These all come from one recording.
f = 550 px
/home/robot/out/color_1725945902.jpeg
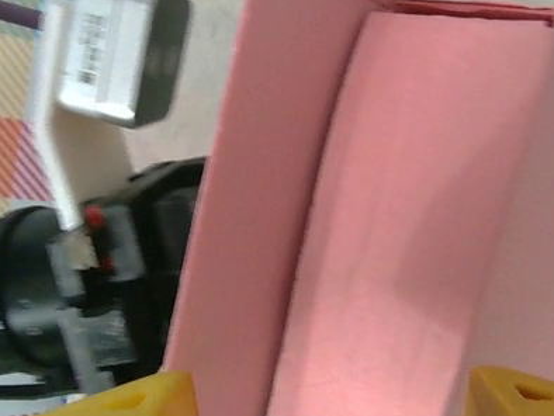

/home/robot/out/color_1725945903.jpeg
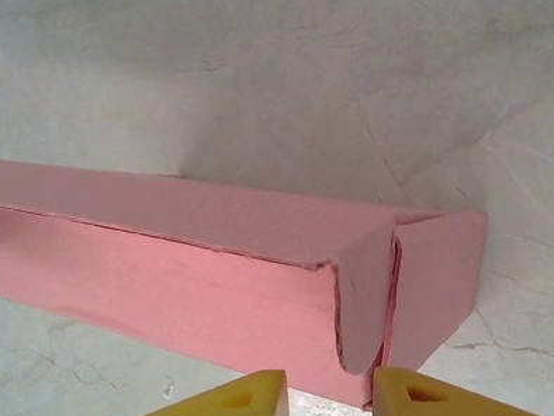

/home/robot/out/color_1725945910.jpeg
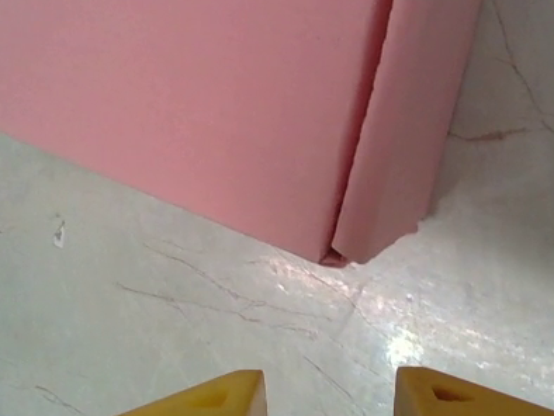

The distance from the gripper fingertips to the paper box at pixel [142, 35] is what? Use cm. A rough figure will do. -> 8 cm.
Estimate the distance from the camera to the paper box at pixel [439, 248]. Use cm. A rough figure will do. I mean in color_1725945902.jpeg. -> 11 cm.
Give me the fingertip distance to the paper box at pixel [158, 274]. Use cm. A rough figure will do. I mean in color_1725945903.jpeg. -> 8 cm.
